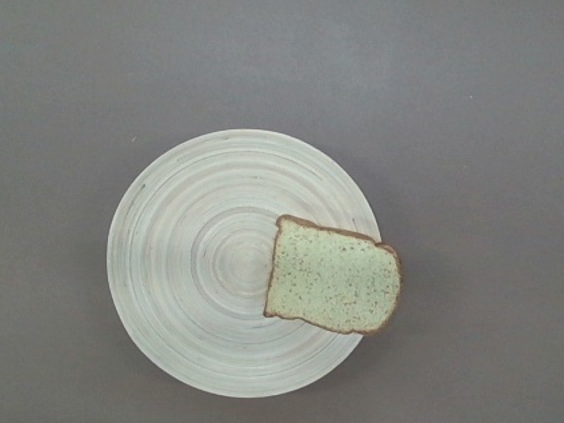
Horizontal direction for moving the bread to the plate at (192, 232)? (left/right)
[A] right
[B] left
B
Based on the photo, is the bread too wide to grip with fingers that open to 6 cm?
[A] Yes
[B] No
A
